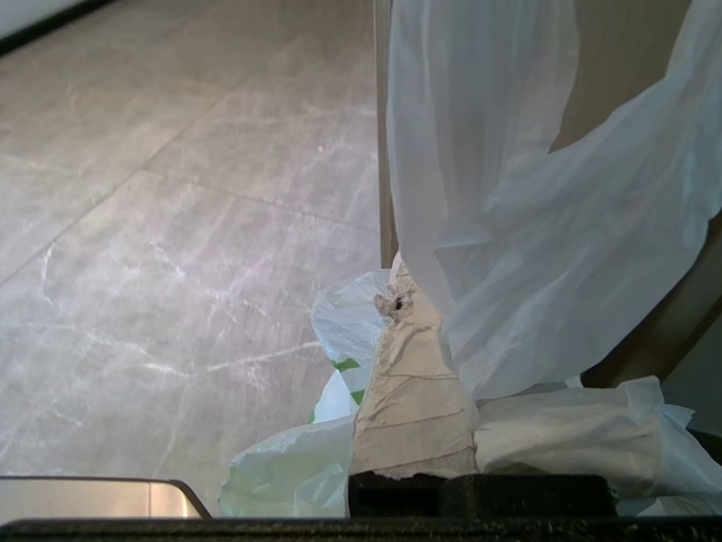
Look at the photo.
**Question:** The spot at pixel (308, 64) — depth, in m? Return JSON.
**Answer:** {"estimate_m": 1.63}

**Question:** Does the camera see the spot at pixel (236, 139) from a shorter distance than the spot at pixel (141, 305)? Return JSON.
**Answer:** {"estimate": false}

**Question:** What is the depth value of the spot at pixel (74, 191), in m? Return JSON.
**Answer:** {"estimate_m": 1.21}

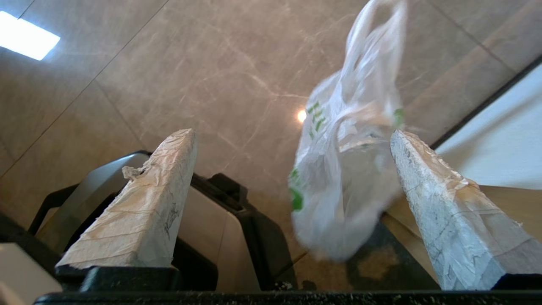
**Question:** The spot at pixel (295, 89) — depth, in m? Return JSON.
**Answer:** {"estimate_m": 0.74}

**Question:** What is the depth value of the spot at pixel (20, 147), in m? Return JSON.
**Answer:** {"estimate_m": 0.95}

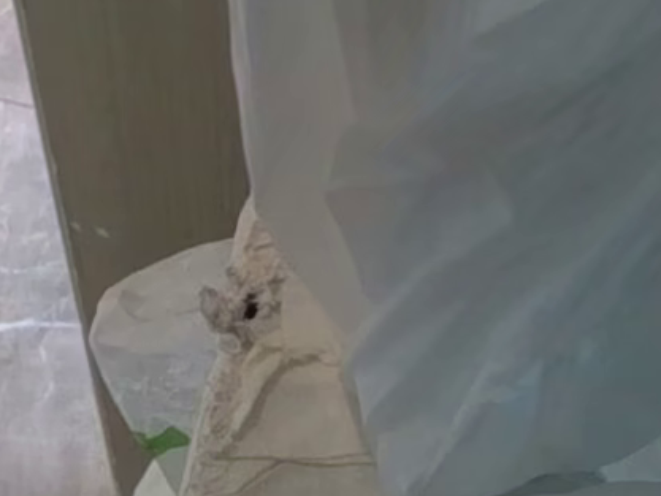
**Question:** The spot at pixel (183, 2) — depth, in m? Return JSON.
**Answer:** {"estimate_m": 0.45}

**Question:** What is the depth value of the spot at pixel (103, 65), in m? Return JSON.
**Answer:** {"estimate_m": 0.48}

